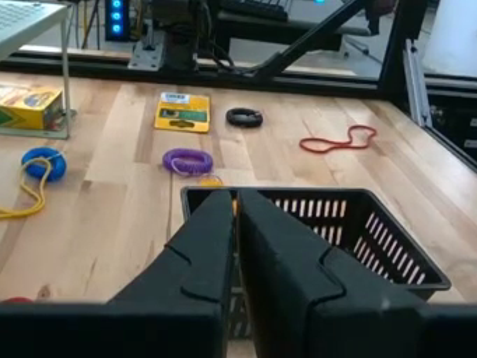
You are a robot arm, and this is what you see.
In photo terms, if a rope tied to the basket seen at (347, 216) is pulled leftwards, does the basket seen at (347, 216) move toward the centre or away from the centre?
Toward the centre
Pulling the basket seen at (347, 216) toward the side edge of the photo it's farthest from: right or left?
Left
